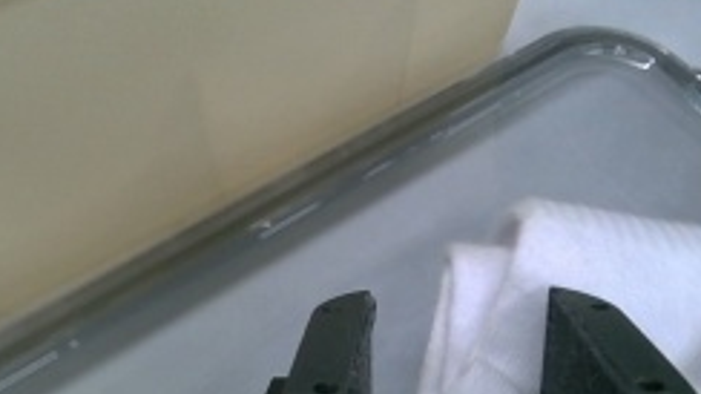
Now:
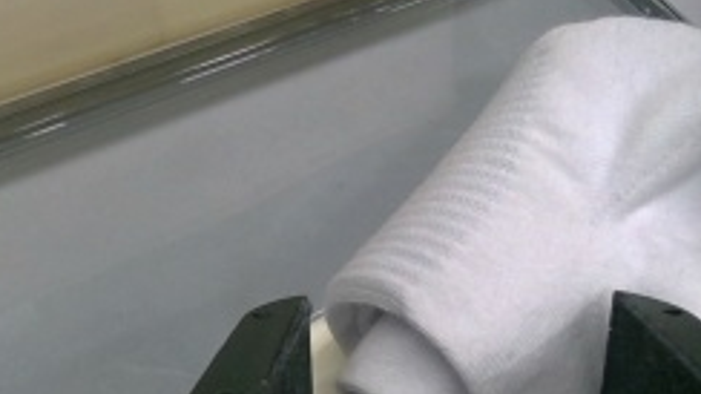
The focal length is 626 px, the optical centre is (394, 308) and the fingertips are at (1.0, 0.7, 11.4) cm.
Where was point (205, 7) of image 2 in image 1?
[264, 165]
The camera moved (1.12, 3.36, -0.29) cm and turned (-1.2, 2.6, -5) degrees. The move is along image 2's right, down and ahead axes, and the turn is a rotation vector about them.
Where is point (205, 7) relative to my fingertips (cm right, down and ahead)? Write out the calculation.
Match in image 1: (264, 165)
Lens distortion: small
With the camera's turn undone = (264, 165) rotated by (1.2, -2.6, 5) degrees = (247, 137)
Parallax in y = 137 - 7 = 130 px
Pixels from centre = 137 - 308 = -171 px
Depth = (focal length * move down - pixels from centre * move ahead) / parallax = (626 * 3.36 - (-171) * (-0.29)) / 130 = (2103.36 - 49.59) / 130 = 2053.77 / 130 = 15.8 cm
Right of the camera = (x - centre x) * depth / focal length = (205 - 394) * 15.8 / 626 = -4.8 cm
Down from the camera = (y - centre y) * depth / focal length = (7 - 308) * 15.8 / 626 = -7.6 cm
Offset = (right, down, depth) - fingertips = (-4.8, -7.6, 15.8) - (1.0, 0.7, 11.4) = (-5.8, -8.3, 4.4) cm
Is that point where the fingertips would close? no
